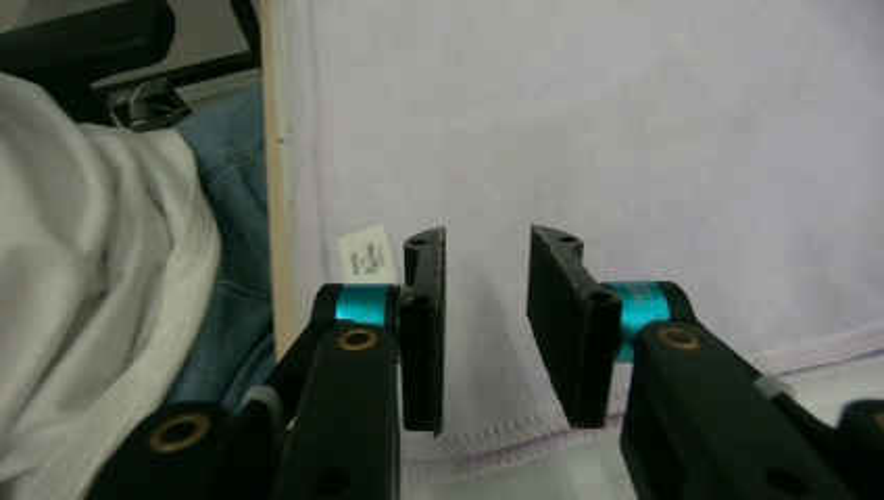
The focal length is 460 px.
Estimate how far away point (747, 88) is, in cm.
20.1
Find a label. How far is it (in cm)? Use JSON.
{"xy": [370, 251], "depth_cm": 18.1}
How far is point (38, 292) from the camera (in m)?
0.217
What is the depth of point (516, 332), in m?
0.154
